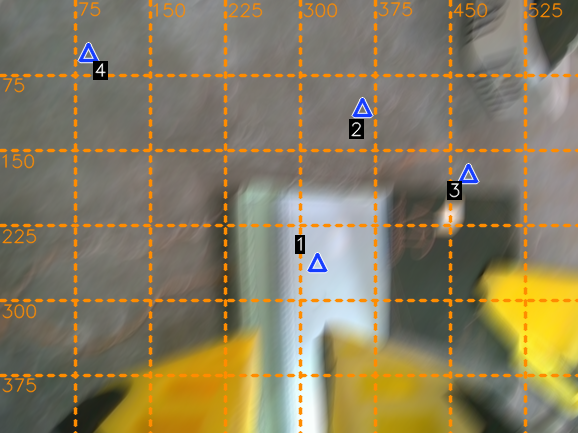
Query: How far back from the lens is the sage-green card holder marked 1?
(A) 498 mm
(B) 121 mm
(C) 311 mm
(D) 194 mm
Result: (B)
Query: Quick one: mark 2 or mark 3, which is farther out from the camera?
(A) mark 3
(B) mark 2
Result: (A)
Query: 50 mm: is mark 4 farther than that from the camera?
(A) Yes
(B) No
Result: (A)
